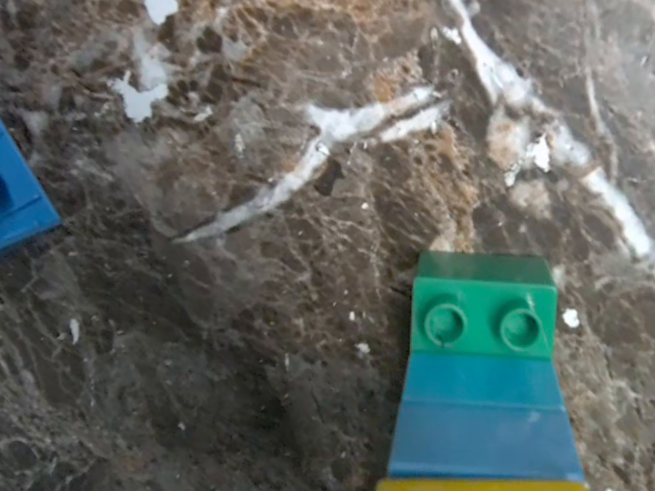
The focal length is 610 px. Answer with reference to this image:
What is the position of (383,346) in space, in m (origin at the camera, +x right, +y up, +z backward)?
(0.015, -0.024, -0.159)

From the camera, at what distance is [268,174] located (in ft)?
0.506

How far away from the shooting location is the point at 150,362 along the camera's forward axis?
174 millimetres

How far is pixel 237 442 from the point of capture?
0.576ft

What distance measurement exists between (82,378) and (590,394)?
131mm

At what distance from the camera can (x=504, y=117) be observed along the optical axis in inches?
5.41

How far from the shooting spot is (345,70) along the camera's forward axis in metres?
0.143

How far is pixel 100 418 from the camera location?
0.182 meters

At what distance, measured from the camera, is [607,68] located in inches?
5.07

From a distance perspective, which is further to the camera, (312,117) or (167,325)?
(167,325)

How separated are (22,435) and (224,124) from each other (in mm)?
97

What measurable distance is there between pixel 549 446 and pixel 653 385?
64mm

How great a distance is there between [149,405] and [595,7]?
5.74 inches

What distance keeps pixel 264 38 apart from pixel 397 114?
3.4cm

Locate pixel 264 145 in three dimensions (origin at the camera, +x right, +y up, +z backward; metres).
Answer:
(-0.014, 0.023, -0.153)

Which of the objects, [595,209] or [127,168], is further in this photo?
[127,168]

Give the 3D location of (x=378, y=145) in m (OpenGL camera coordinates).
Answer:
(0.013, 0.023, -0.146)

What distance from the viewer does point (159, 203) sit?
16.2 centimetres

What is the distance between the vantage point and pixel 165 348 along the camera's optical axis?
0.173 m

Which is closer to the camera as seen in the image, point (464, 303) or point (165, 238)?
point (464, 303)

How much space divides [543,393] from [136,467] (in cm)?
11.6
